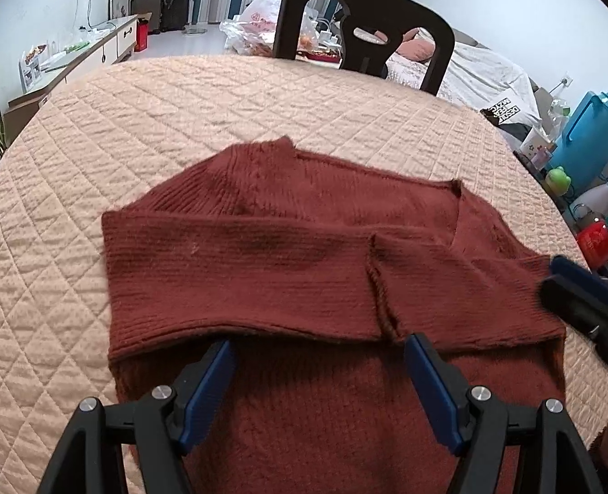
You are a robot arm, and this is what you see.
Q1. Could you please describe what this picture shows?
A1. A reddish-brown knit sweater with its sleeves folded across it lies on a quilted beige surface, with dark gripper fingers in the foreground and a cluttered room behind.

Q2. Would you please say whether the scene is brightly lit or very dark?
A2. It is fairly brightly lit.

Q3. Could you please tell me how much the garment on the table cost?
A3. I can't tell what the garment cost from the photo.

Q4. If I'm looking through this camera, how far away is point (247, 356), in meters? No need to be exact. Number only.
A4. 0.13

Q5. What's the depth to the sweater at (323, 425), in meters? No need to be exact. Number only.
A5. 0.12

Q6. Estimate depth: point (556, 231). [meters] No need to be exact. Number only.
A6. 0.32

